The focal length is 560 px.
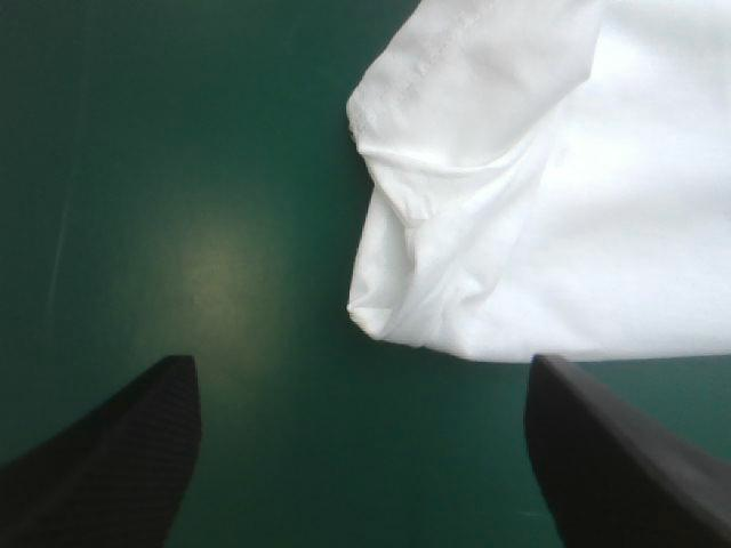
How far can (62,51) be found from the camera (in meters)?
0.246

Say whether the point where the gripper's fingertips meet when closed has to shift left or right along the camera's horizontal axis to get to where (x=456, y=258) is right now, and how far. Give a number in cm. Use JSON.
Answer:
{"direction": "right", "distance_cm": 3.3}

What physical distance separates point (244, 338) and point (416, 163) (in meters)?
0.104

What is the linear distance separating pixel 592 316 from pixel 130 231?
0.627 feet

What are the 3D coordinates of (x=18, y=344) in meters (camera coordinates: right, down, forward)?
(-0.152, 0.044, 0.253)

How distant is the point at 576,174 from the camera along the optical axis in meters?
0.215

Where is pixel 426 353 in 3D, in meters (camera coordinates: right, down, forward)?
(0.027, 0.044, 0.230)

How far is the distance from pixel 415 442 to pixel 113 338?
13.6cm

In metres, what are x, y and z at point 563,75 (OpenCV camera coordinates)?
(0.069, -0.058, 0.193)

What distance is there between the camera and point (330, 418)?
0.236 m

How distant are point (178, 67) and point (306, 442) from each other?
0.547ft

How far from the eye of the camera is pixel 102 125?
0.244 m

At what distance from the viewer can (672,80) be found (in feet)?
0.705

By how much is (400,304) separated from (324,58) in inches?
4.18

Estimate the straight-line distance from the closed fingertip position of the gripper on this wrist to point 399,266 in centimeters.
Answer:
9.9

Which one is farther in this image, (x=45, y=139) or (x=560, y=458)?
(x=45, y=139)

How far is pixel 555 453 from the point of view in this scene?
0.104 m

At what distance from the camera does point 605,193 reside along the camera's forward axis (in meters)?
0.216

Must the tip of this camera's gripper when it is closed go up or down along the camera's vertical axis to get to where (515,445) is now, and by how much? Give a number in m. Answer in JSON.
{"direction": "down", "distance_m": 0.048}

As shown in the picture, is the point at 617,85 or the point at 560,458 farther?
the point at 617,85

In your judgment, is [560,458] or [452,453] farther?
[452,453]

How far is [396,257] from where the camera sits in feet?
0.707

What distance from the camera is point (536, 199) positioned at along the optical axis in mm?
215

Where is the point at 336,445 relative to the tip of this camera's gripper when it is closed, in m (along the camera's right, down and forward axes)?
(-0.012, 0.052, 0.116)
